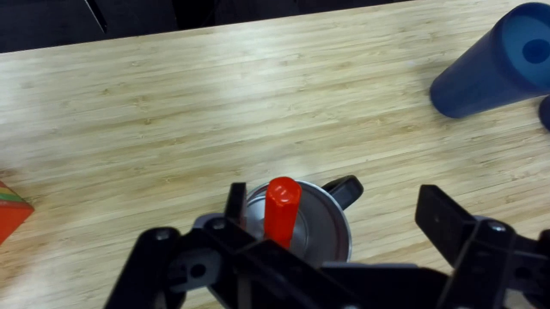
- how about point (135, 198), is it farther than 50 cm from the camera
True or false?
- False
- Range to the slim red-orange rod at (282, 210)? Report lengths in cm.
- Approx. 20.7 cm
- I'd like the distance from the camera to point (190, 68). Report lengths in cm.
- Approx. 34.1 cm
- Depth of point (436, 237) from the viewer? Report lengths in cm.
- Approx. 14.2 cm
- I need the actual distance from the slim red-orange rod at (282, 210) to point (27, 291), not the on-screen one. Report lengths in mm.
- Approx. 249 mm
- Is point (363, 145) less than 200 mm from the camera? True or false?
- False
